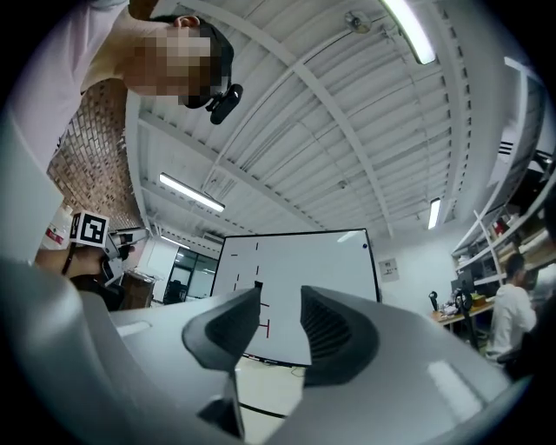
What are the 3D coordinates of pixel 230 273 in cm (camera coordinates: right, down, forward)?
(-38.5, 41.9, 98.7)

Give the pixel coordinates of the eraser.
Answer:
(258, 286)

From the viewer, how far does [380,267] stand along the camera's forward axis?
3299 mm

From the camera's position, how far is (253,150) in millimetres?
1734

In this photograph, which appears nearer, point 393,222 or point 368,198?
point 368,198

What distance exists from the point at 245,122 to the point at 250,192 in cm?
138.7

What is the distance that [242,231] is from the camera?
3954 mm

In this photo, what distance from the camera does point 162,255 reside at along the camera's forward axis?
15.734 ft

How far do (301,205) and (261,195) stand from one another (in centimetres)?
91.7

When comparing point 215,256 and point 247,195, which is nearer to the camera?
point 247,195

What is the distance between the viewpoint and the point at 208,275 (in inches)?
241.47

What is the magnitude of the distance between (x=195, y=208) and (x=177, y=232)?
2.689m

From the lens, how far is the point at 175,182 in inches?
68.09

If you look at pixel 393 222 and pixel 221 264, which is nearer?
pixel 221 264

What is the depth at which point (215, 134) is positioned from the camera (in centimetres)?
152.9

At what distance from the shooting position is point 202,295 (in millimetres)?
5639

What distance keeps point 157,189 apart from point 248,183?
98.17 inches

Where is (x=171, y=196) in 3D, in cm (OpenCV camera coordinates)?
(-264.4, -61.4, 269.9)
